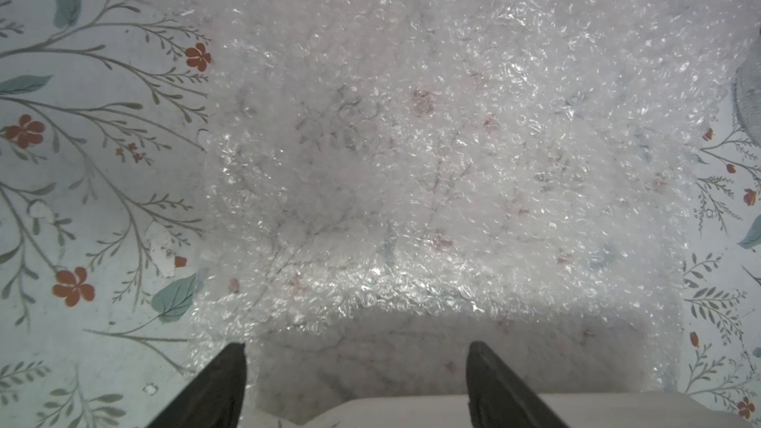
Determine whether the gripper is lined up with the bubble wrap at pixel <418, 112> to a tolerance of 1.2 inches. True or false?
false
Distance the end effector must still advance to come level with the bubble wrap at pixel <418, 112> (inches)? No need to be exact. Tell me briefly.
4 inches forward.
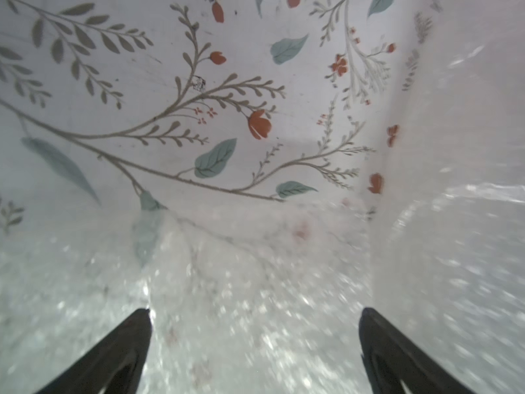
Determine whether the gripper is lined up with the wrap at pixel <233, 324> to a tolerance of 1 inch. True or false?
false
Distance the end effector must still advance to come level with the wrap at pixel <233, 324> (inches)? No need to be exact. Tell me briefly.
1 inch forward.
